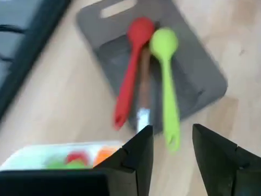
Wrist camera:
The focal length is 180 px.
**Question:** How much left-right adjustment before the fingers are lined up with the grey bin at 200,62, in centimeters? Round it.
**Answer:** Close to 7 centimeters to the right.

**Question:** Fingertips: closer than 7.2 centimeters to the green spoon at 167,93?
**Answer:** no

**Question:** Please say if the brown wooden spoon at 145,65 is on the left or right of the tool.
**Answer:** The answer is left.

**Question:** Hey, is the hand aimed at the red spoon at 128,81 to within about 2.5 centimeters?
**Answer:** no

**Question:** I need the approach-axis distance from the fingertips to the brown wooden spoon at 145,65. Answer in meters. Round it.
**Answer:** Approx. 0.16 meters.

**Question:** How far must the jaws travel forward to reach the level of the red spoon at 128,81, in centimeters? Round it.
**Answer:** Approx. 12 centimeters.

